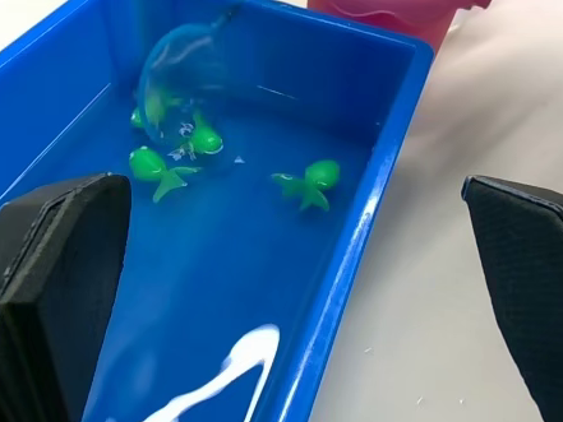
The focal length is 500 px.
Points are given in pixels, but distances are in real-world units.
Question: Say how far the point at [188, 421] is from the point at [37, 157]. Use a full sentence.
Answer: The point at [37, 157] lies at a distance from the point at [188, 421] of about 15.4 cm.

Question: Find the distance between the point at [345, 261] and the camera. Use a full sentence.
Answer: The point at [345, 261] has a depth from the camera of 15.6 cm.

Question: how far past the point at [88, 328] is the point at [354, 50], depth-wise
Use a full sentence.
Answer: The range offset of the point at [354, 50] beyond the point at [88, 328] is 18.8 cm.

Question: quick check: the point at [188, 283] or the point at [188, 421] closer to cam? Use a full sentence.
Answer: Between the point at [188, 283] and the point at [188, 421], the lens is nearest to the point at [188, 421].

Question: The point at [37, 157] closer than 46 cm to the lens? True or false?
Answer: True.

Question: How far would I have to move to get from the point at [354, 50] to the point at [115, 130] in a straight line? Use a full sentence.
Answer: The distance separating the point at [354, 50] and the point at [115, 130] is roughly 13.5 cm.

Question: Tell me how far into the scene the point at [115, 130] sits, measured from the camera. Use a full sentence.
Answer: The point at [115, 130] lies at roughly 27.4 cm from the camera.

